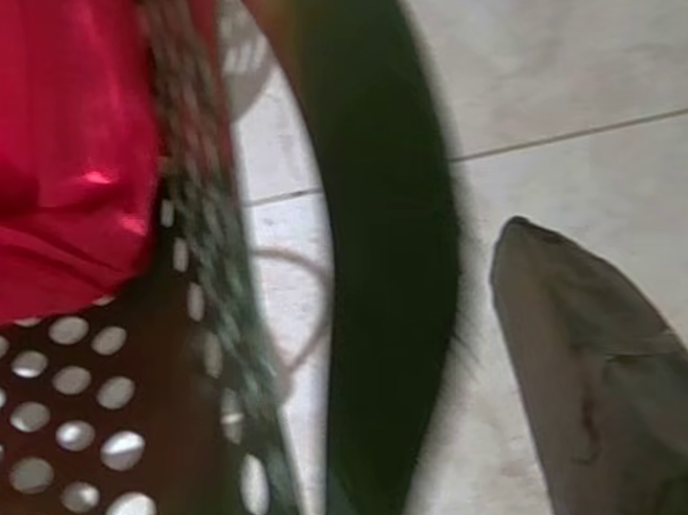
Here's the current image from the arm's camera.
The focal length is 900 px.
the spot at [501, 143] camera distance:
537 millimetres
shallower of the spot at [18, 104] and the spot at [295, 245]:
the spot at [18, 104]
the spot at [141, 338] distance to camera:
381 millimetres
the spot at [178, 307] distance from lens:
378 millimetres
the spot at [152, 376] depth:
363 millimetres
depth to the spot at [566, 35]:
508 millimetres
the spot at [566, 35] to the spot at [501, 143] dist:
67 millimetres
